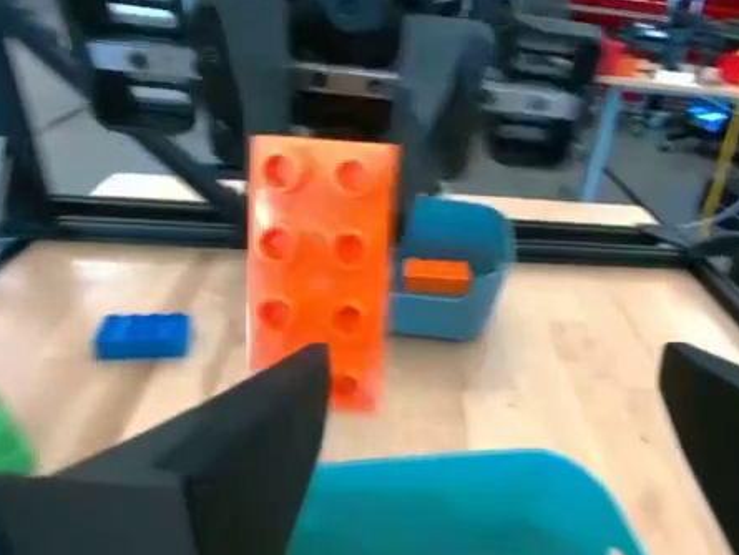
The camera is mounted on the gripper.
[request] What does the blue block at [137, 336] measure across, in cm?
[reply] 3.6 cm
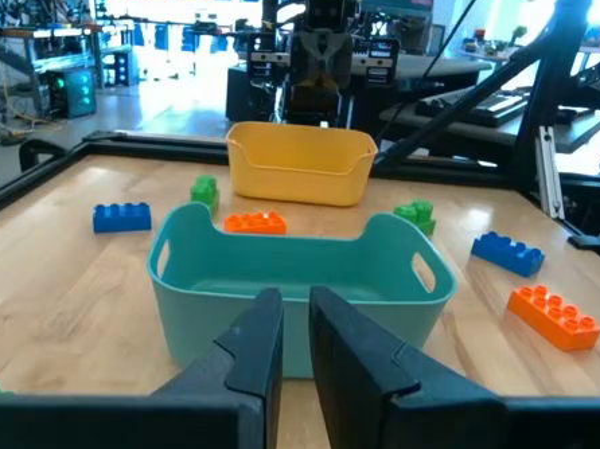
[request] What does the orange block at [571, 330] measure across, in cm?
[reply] 3.3 cm
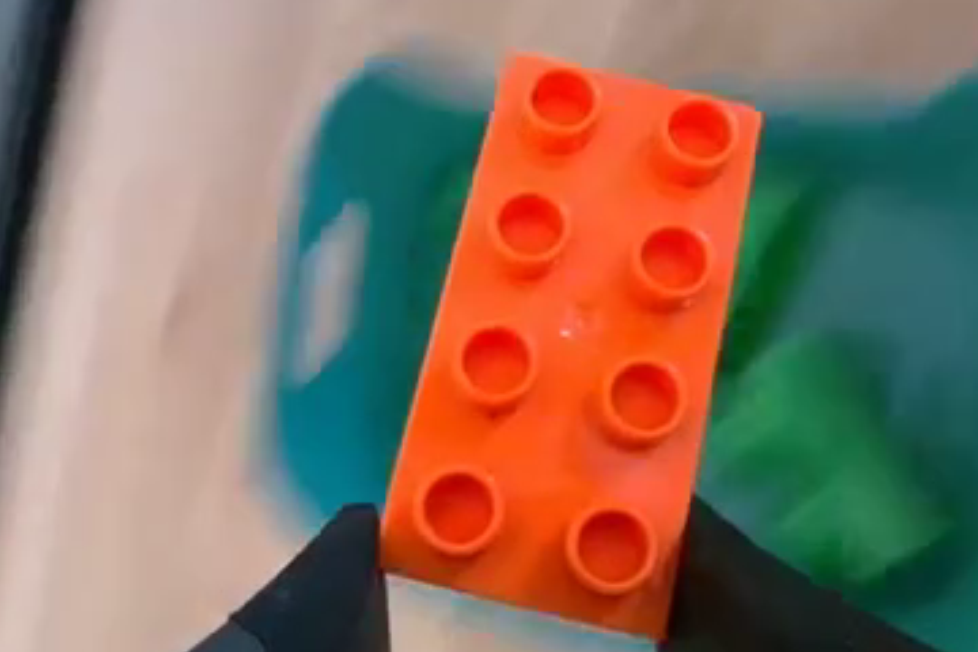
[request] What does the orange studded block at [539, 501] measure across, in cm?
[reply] 3.1 cm
